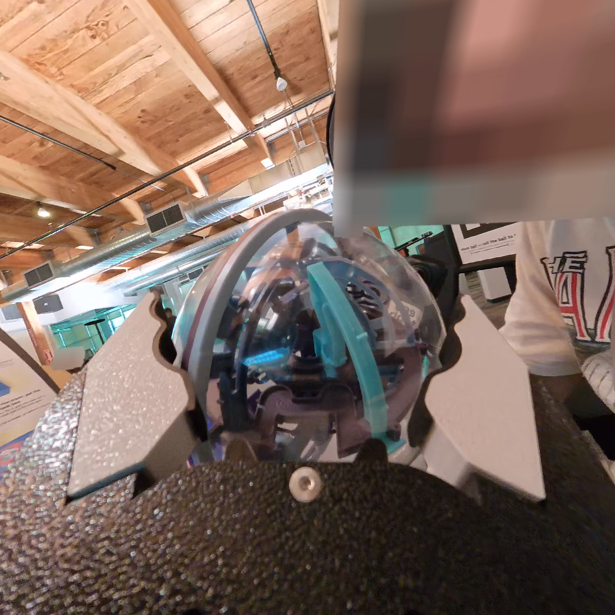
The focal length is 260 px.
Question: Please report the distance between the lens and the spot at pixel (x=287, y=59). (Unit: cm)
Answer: 281 centimeters

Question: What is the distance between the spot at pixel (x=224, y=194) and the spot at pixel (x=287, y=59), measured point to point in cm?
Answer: 176 centimeters

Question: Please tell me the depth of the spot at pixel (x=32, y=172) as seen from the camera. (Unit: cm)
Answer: 305 centimeters

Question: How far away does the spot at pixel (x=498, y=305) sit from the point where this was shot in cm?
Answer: 346 centimeters

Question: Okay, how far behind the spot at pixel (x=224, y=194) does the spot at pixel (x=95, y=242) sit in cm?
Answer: 110 centimeters

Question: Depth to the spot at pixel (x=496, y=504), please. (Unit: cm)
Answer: 5 centimeters

